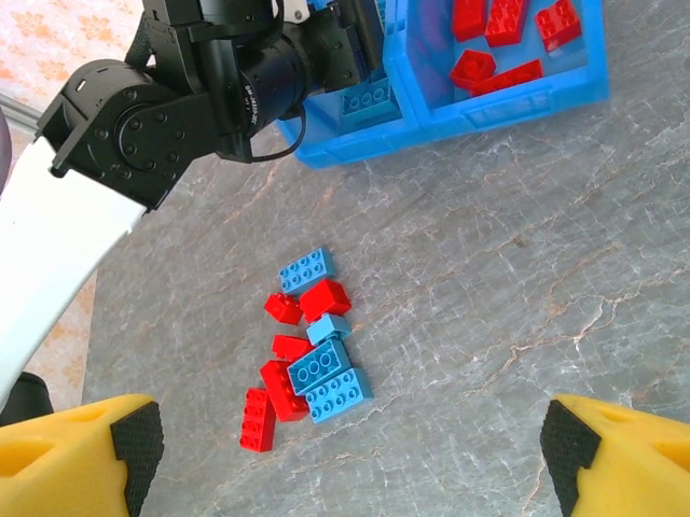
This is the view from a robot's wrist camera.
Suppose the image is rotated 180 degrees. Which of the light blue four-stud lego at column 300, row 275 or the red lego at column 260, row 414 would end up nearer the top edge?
the red lego

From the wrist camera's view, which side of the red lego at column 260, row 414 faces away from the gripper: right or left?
left

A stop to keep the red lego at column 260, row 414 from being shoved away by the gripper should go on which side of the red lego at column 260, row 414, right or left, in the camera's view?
left

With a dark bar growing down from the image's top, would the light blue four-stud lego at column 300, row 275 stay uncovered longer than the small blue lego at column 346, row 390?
no

